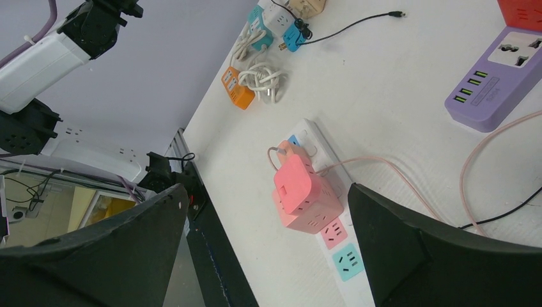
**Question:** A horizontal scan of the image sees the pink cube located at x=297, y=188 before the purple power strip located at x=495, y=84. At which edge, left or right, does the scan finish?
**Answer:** right

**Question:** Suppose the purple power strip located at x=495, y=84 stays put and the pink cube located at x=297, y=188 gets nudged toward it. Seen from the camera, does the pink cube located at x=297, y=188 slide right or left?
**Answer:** right

